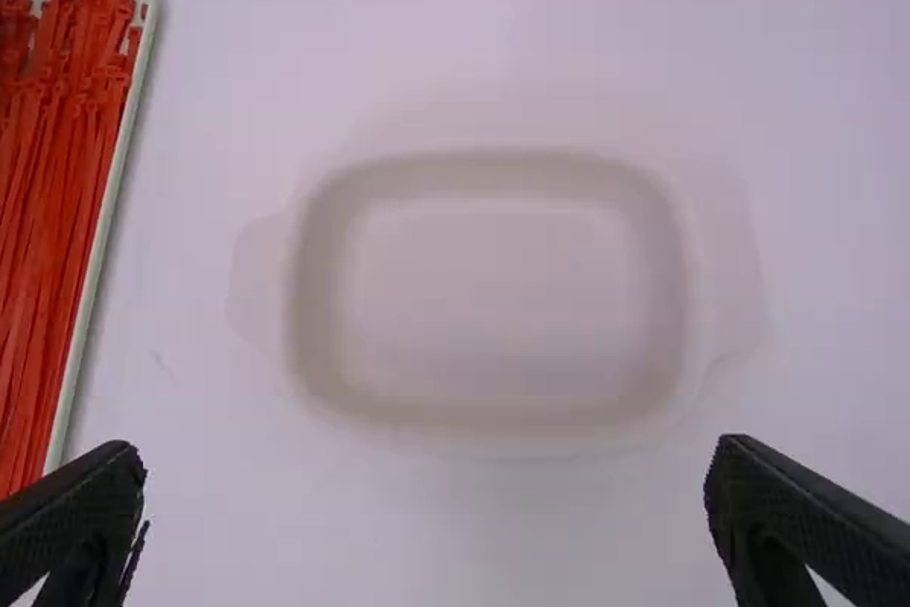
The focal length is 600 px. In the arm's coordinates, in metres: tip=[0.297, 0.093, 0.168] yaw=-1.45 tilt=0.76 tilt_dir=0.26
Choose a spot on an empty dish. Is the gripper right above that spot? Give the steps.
Empty dish: at (492, 294)
Going straight down, the gripper lands at: (485, 447)
Error right in the picture ~ 0.005 m
Error up in the picture ~ 0.075 m
Picture right, in the arm's axes = (cos(yaw), sin(yaw)) = (cos(-1.45), sin(-1.45)) = (0.121, -0.993)
Picture up, in the arm's axes = (-sin(yaw), cos(yaw)) = (0.993, 0.121)
Move = error right * picture right + error up * picture up = 0.005 * (0.121, -0.993) + 0.075 * (0.993, 0.121) = (0.075, 0.004) m
Target = tip + move = (0.297, 0.093) + (0.075, 0.004) = (0.372, 0.097) m
Distance to move = sqrt(0.075**2 + 0.004**2) = 0.075 m
Lined up (within 0.02 m)? 0.075 >= 0.02, so no
